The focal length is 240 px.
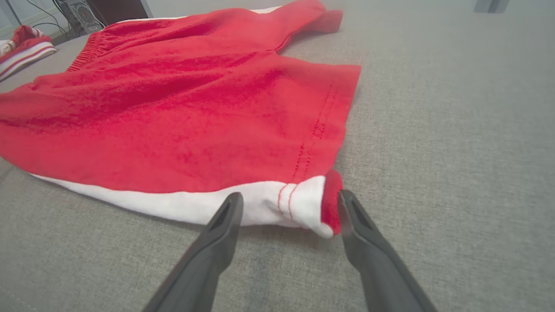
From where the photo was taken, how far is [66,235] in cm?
14.7

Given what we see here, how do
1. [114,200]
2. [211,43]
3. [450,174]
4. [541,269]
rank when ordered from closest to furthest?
[541,269] < [450,174] < [114,200] < [211,43]

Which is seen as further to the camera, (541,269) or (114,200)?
(114,200)

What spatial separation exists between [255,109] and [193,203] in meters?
0.082

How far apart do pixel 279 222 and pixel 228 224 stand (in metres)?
0.031

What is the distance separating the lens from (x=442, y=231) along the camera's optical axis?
0.346 ft

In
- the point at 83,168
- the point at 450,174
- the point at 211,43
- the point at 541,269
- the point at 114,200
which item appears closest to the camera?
the point at 541,269

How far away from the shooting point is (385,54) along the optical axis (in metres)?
0.226

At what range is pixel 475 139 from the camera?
0.139m

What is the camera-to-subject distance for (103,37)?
0.303 meters

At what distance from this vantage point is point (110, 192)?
15.5 centimetres

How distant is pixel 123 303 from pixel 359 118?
17.5 centimetres

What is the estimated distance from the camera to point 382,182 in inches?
5.04

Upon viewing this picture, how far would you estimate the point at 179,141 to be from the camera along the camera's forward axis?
0.562 ft

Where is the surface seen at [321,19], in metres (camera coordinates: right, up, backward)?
(0.049, 0.151, -0.270)

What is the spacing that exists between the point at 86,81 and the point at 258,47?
0.533 feet

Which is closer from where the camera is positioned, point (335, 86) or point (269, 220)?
point (269, 220)

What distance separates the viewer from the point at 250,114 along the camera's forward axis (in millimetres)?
176

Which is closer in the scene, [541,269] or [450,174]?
[541,269]

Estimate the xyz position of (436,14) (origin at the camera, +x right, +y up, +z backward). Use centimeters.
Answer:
(19.7, 17.6, -29.4)

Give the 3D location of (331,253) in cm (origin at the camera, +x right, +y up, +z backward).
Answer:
(2.6, -4.6, -10.6)

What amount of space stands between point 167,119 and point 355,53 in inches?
7.19

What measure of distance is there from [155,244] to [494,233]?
0.172 metres
